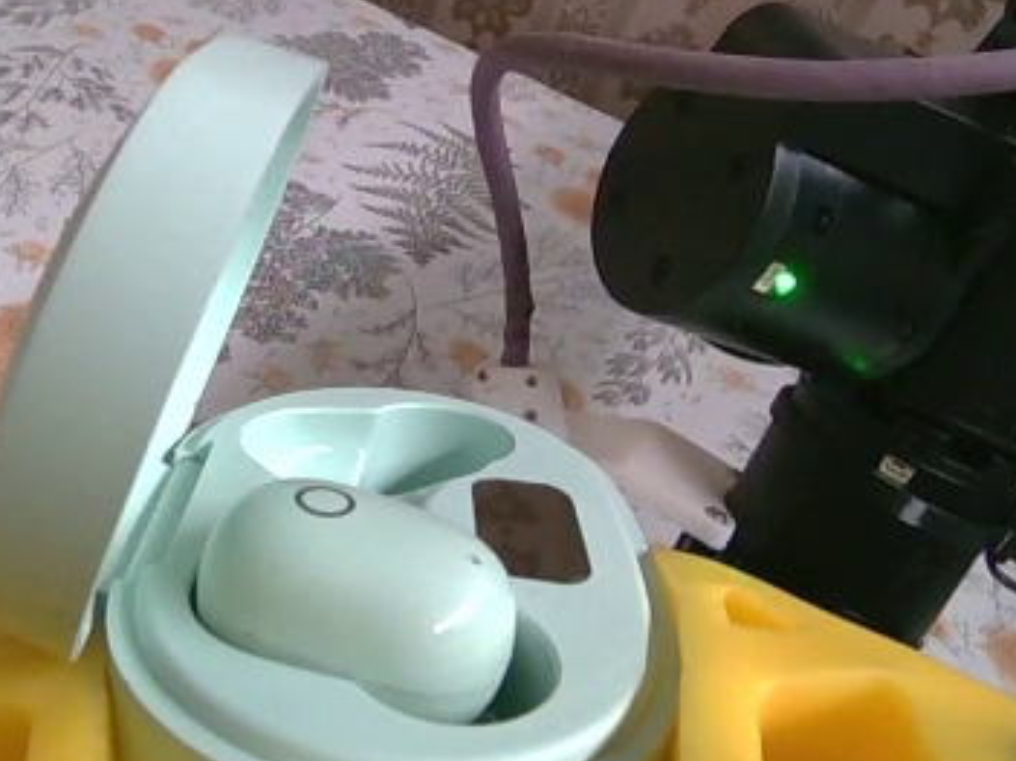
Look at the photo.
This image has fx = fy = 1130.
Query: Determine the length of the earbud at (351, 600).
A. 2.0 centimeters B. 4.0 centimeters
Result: A
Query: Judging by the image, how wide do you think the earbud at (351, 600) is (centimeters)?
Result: 1.2 centimeters
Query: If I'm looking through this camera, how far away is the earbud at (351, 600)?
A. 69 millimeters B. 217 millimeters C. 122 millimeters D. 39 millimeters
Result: A
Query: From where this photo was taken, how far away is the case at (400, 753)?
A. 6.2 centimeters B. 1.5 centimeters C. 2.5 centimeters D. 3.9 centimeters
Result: A
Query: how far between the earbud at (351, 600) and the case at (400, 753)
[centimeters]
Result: 1.0 centimeters
